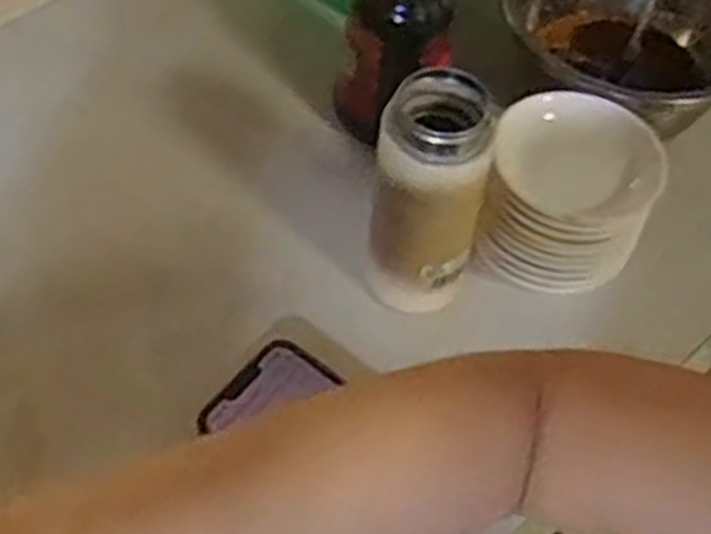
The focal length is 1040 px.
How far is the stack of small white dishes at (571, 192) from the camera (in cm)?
61.1
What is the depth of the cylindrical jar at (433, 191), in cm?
57.5
